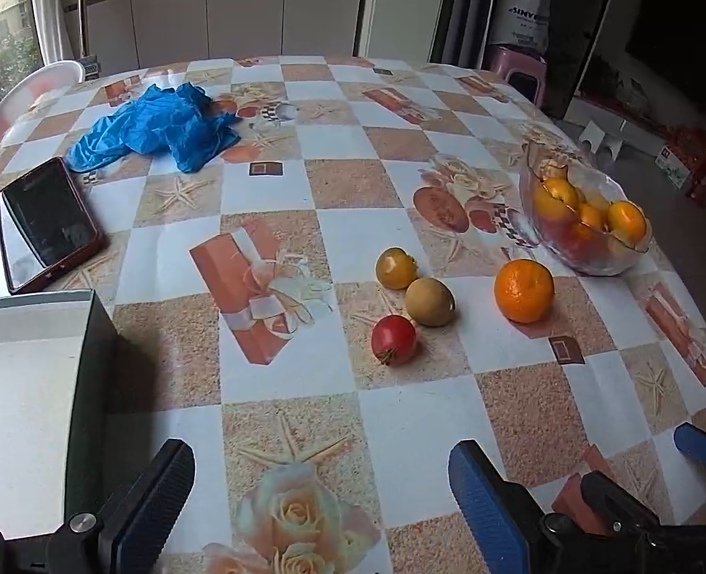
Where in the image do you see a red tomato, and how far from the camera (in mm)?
(394, 339), 178 mm

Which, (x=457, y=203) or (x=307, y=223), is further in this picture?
(x=457, y=203)

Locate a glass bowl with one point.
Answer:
(597, 262)

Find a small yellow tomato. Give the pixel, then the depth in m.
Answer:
(396, 267), 0.210 m

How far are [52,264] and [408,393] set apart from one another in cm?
23.0

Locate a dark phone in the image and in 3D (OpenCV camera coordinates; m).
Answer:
[46, 224], at (-0.220, -0.055, 0.213)

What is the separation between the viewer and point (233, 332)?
0.613 ft

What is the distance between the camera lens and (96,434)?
0.132 metres

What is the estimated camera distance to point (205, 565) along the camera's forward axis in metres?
0.115

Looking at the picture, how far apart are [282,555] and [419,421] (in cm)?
8.7

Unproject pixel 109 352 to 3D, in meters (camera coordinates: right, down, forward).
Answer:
(-0.121, 0.029, 0.162)

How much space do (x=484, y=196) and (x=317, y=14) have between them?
1.375 metres

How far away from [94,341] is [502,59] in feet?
5.719

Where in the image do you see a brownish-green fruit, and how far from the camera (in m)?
(429, 302), 0.194 m

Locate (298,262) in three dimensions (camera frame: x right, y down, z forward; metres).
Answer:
(-0.032, -0.015, 0.224)

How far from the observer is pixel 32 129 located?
0.322m

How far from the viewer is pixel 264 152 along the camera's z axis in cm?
30.0

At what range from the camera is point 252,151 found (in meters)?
0.299

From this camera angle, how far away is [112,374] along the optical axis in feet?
0.530

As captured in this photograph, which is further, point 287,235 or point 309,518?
point 287,235

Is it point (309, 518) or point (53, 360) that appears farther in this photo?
point (53, 360)

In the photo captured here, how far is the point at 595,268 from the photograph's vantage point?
24.6 centimetres
